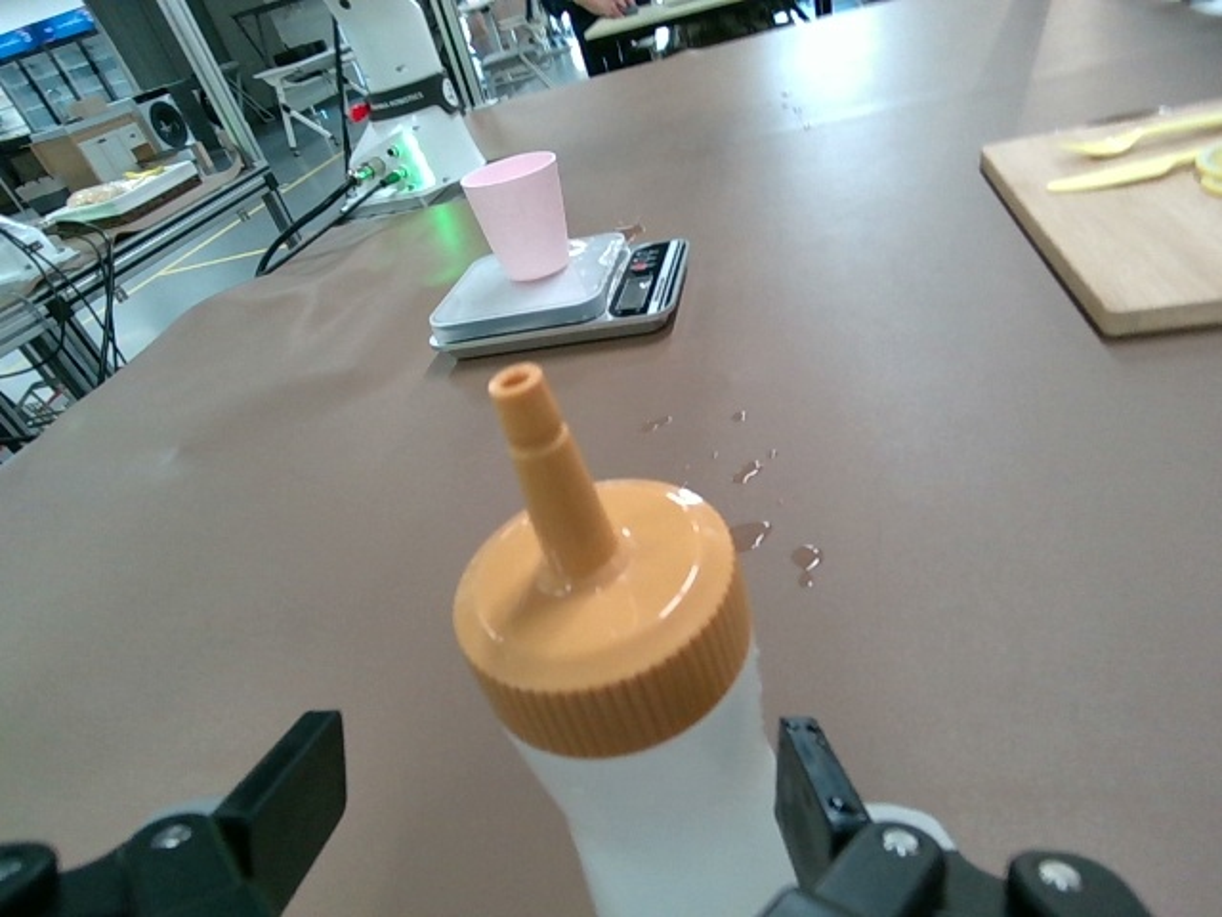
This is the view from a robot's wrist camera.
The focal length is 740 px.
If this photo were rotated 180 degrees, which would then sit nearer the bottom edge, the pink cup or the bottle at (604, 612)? the pink cup
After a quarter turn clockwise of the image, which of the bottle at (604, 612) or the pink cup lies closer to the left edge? the bottle
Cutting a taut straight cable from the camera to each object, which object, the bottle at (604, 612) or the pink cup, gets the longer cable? the pink cup
